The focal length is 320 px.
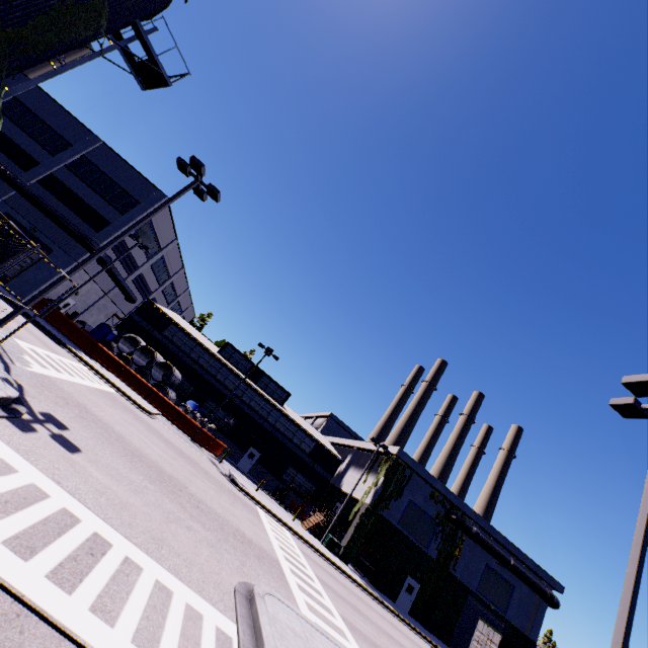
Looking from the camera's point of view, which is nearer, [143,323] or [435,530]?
[435,530]

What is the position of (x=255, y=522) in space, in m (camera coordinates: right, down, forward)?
(-3.58, 10.42, 16.97)

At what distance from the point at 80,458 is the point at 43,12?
11.3 meters

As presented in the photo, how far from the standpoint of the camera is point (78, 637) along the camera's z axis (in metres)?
3.74

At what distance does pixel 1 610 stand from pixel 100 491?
14.5ft

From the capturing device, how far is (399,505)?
30672 millimetres

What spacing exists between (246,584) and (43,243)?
32.4 meters

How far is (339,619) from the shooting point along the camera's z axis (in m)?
12.4

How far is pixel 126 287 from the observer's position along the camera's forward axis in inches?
1358

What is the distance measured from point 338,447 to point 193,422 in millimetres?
25671

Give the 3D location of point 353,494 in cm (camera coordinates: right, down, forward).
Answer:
(313, 1789, 3397)

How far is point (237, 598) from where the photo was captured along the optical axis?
24.3 feet

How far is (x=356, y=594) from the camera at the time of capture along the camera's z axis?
20.0 metres

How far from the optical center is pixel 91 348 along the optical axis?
2688cm

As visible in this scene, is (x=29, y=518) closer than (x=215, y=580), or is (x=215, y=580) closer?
(x=29, y=518)

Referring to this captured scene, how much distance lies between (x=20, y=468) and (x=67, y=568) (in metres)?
2.47

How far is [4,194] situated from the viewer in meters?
27.4

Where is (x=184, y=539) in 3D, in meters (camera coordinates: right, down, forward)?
(-3.63, 5.60, 8.44)

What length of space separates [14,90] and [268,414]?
110ft

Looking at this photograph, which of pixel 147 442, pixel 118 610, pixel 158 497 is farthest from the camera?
pixel 147 442

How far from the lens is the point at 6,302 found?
21469 mm

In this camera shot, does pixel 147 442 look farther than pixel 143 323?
No

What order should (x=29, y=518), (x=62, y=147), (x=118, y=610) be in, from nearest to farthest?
1. (x=118, y=610)
2. (x=29, y=518)
3. (x=62, y=147)
